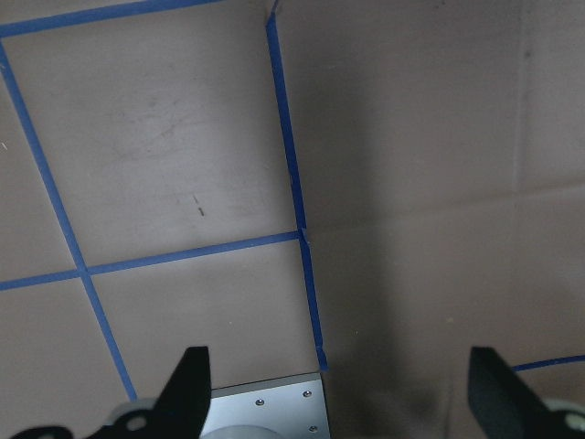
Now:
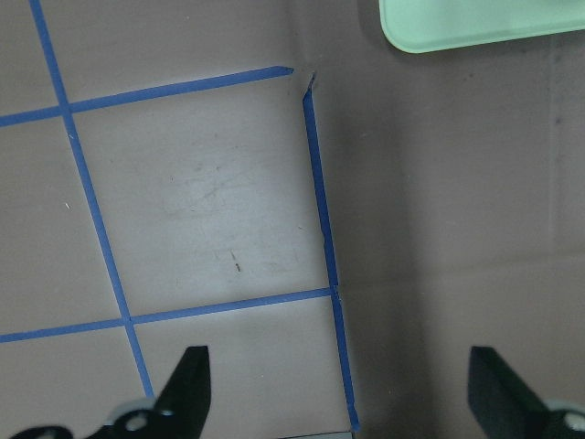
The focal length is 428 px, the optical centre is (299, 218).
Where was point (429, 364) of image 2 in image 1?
[395, 303]
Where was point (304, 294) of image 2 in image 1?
[271, 237]
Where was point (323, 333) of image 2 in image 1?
[291, 277]
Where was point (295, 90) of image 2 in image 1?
[258, 14]
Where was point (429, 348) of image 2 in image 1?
[396, 288]
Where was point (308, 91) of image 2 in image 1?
[271, 15]
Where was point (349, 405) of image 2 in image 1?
[318, 347]
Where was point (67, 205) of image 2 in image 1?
[4, 146]
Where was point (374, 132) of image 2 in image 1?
[343, 63]
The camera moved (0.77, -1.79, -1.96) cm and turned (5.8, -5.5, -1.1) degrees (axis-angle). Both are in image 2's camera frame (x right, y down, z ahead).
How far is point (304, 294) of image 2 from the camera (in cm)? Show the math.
In image 1: (271, 237)
Lens distortion: small
With the camera's turn undone = (271, 237) rotated by (-5.8, 5.5, 1.1) degrees = (311, 281)
Disparity in y = 281 - 294 = -13 px
Pixels from centre = 281 - 218 = 63 px
Depth = (focal length · move down - pixels from centre · move ahead) / disparity = (428 · (-1.79) - 63 · (-1.96)) / (-13) = (-766.12 - (-123.48)) / (-13) = -642.64 / (-13) = 49.4 cm
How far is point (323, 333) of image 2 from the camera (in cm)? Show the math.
In image 1: (291, 277)
Lens distortion: small
With the camera's turn undone = (291, 277) rotated by (-5.8, 5.5, 1.1) degrees = (331, 322)
Disparity in y = 322 - 333 = -11 px
Pixels from centre = 322 - 218 = 104 px
Depth = (focal length · move down - pixels from centre · move ahead) / disparity = (428 · (-1.79) - 104 · (-1.96)) / (-11) = (-766.12 - (-203.84)) / (-11) = -562.28 / (-11) = 51.1 cm
